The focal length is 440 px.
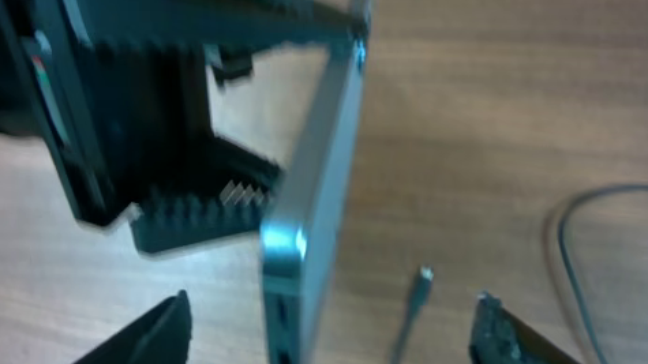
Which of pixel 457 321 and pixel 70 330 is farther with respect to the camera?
pixel 70 330

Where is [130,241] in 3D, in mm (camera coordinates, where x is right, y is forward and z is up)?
(-181, 420, -56)

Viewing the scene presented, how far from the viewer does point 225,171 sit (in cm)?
20.1

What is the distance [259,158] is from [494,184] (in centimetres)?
23.5

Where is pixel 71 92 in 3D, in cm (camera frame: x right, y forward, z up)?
(-7.8, 13.6, 2.8)

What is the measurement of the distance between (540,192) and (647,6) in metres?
0.195

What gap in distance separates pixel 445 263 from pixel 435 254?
1.1cm

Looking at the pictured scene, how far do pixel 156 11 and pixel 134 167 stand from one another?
71 mm

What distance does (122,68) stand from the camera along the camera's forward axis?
14.6cm

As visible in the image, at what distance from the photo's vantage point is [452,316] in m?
0.354

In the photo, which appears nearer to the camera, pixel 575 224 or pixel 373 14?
pixel 575 224

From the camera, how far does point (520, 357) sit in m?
0.072

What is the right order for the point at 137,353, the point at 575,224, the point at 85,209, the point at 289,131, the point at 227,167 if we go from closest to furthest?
the point at 137,353
the point at 85,209
the point at 227,167
the point at 575,224
the point at 289,131

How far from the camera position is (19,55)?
0.136 metres

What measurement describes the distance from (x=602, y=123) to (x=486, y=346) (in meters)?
0.348

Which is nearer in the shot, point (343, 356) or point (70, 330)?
point (343, 356)

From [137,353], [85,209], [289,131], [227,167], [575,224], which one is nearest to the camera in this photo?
[137,353]

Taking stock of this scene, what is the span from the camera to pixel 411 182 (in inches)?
15.01

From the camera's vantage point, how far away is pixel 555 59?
14.89 inches

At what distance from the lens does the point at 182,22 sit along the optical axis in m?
0.123

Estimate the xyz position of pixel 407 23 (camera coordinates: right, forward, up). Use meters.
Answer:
(0.079, 0.411, 0.151)

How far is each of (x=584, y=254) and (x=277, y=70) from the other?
12.22 inches

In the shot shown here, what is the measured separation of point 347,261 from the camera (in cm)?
37.8
